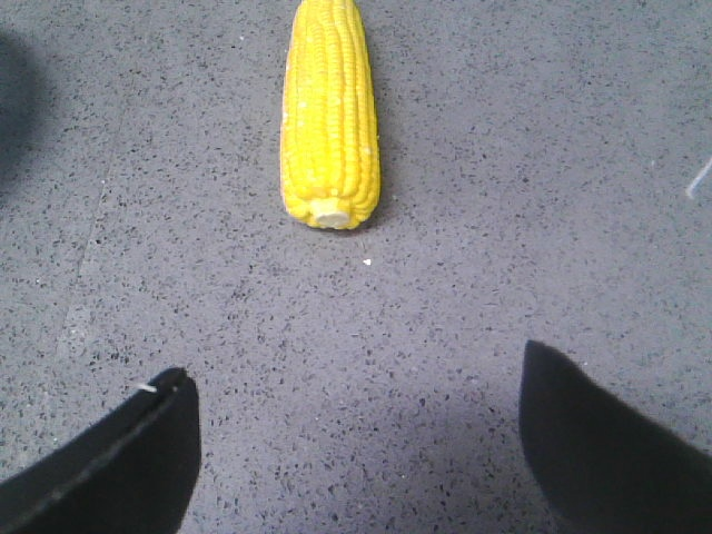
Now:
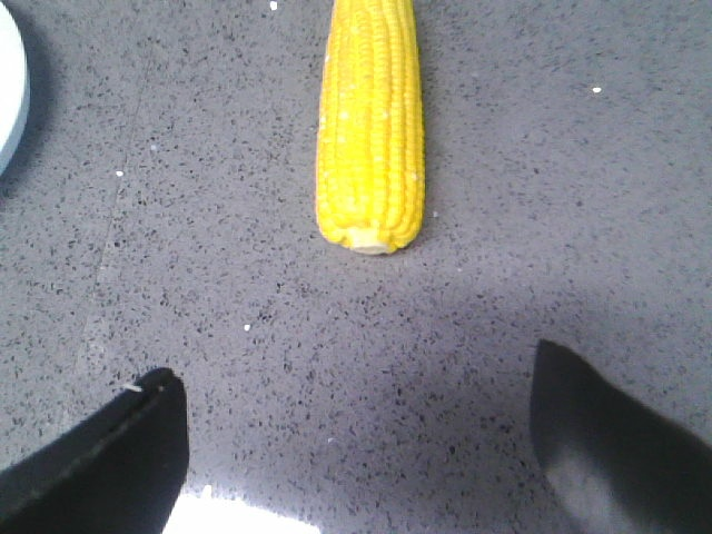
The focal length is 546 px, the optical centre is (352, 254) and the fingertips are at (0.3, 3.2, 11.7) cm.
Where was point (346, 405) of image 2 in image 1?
[318, 368]
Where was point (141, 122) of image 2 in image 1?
[123, 138]
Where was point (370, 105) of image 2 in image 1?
[325, 94]
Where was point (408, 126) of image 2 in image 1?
[361, 111]
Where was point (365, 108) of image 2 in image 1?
[321, 96]
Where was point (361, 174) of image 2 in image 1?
[318, 149]
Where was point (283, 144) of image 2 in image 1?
[252, 148]
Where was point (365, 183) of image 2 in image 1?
[323, 156]
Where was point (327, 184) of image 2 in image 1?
[289, 163]
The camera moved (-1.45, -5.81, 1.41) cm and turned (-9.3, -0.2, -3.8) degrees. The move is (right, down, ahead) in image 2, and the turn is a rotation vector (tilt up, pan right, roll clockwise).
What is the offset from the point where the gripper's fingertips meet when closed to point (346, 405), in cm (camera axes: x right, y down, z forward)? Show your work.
Match in image 1: (318, 368)
Lens distortion: small
With the camera's turn undone = (318, 368) rotated by (9.3, 0.2, 3.8) degrees = (316, 275)
Shift in y = 275 - 405 = -130 px
Pixels from centre = 275 - 254 = 21 px
Depth = (focal length · move down - pixels from centre · move ahead) / shift = (546 · (-5.81) - 21 · 1.41) / (-130) = (-3172.26 - 29.61) / (-130) = -3201.87 / (-130) = 24.6 cm
Right of the camera = (x - centre x) · depth / focal length = (346 - 352) · 24.6 / 546 = -0.3 cm
Down from the camera = (y - centre y) · depth / focal length = (405 - 254) · 24.6 / 546 = 6.8 cm
From the fingertips = (right, down, depth) - fingertips = (-0.3, 6.8, 24.6) - (0.3, 3.2, 11.7) = (-0.6, 3.6, 12.9) cm
Would the fingertips close on that exact spot? no
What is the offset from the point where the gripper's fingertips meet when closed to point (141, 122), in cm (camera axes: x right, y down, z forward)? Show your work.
Match in image 1: (123, 138)
Lens distortion: small
With the camera's turn undone = (123, 138) rotated by (9.3, 0.2, 3.8) degrees = (125, 25)
Shift in y = 25 - 122 = -97 px
Pixels from centre = 25 - 254 = -229 px
Depth = (focal length · move down - pixels from centre · move ahead) / shift = (546 · (-5.81) - (-229) · 1.41) / (-97) = (-3172.26 - (-322.89)) / (-97) = -2849.37 / (-97) = 29.4 cm
Right of the camera ≈ -11.2 cm
Down from the camera ≈ -7.0 cm
From the fingertips = (right, down, depth) - fingertips = (-11.2, -7.0, 29.4) - (0.3, 3.2, 11.7) = (-11.5, -10.2, 17.7) cm
Would the fingertips close on that exact spot? no
